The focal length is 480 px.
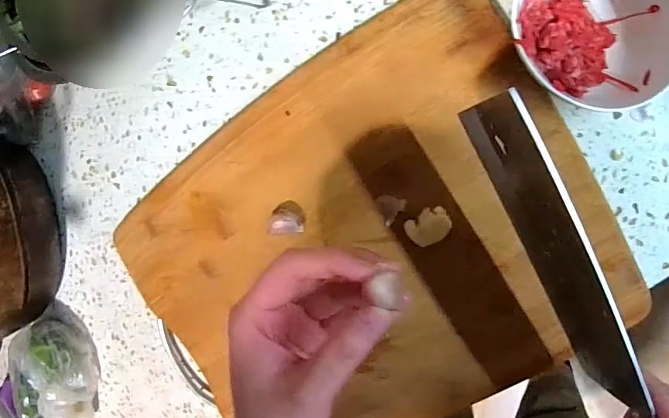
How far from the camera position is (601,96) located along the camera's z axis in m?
0.274

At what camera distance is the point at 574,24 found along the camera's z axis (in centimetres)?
27.5

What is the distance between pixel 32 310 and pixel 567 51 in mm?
580

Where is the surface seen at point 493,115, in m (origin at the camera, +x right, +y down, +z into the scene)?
(0.106, -0.066, 0.310)

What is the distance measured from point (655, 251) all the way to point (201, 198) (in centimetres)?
36.9

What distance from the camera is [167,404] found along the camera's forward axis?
1.571 ft

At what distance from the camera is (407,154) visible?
0.337m

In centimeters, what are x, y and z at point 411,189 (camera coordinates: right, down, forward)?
(5.4, -1.4, 33.9)

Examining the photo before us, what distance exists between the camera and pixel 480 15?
30.1 cm

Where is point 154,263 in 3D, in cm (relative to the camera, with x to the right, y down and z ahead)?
(-17.1, 4.7, 42.5)

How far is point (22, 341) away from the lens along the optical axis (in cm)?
45.9

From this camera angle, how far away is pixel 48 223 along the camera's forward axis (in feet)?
1.525

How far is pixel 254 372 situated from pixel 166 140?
262 millimetres

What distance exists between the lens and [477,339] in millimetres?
338

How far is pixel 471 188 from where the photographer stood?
0.324m
